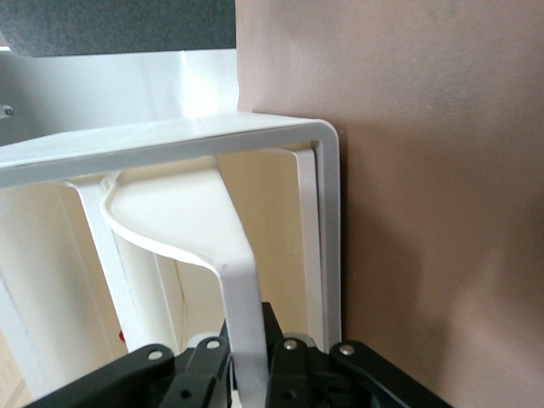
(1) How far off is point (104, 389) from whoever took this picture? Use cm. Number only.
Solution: 9.3
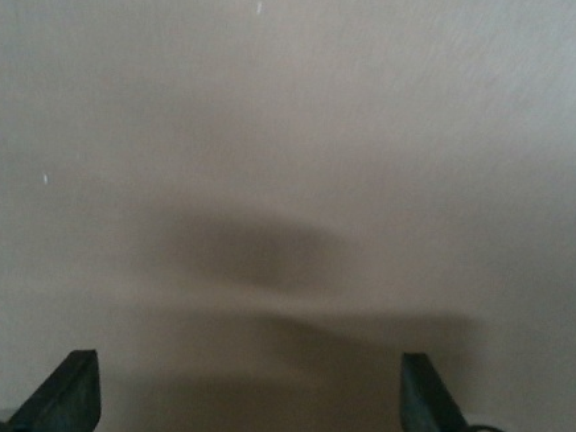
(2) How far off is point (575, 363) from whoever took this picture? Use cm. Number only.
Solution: 23.2
